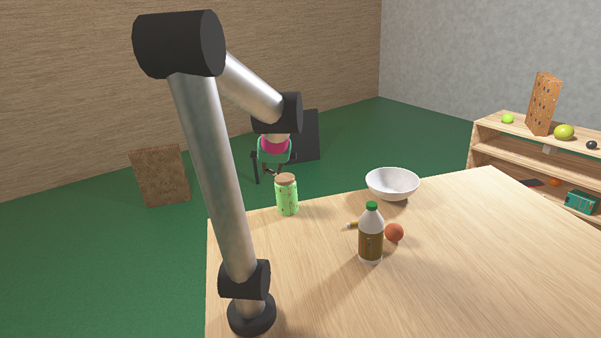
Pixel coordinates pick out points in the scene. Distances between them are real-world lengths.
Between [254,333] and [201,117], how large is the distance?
1.688ft

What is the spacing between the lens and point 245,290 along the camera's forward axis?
2.329ft

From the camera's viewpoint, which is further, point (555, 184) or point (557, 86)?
point (555, 184)

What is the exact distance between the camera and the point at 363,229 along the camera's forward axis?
892 millimetres

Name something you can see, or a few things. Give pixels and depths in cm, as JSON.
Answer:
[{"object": "ball", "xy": [394, 232], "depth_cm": 98.0}, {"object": "jar", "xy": [286, 194], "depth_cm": 112.1}, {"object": "bowl", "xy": [392, 183], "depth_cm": 128.3}, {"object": "bottle", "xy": [371, 235], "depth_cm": 88.7}]

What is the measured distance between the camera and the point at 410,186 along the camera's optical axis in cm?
123.4

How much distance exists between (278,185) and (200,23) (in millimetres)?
734

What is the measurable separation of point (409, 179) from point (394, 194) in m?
0.157

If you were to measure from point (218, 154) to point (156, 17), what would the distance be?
21.1 cm

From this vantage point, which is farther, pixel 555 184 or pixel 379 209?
pixel 555 184

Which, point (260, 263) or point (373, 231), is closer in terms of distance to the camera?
point (260, 263)

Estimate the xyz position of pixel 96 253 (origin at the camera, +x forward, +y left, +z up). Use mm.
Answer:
(2500, 1512, -630)

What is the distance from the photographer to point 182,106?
0.495 meters

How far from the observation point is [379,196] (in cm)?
117.7

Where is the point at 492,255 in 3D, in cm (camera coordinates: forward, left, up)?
(93.5, -53.2, -23.9)

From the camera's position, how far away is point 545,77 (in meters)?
1.726

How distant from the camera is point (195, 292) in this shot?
2.104 m

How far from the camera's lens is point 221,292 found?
2.367 ft
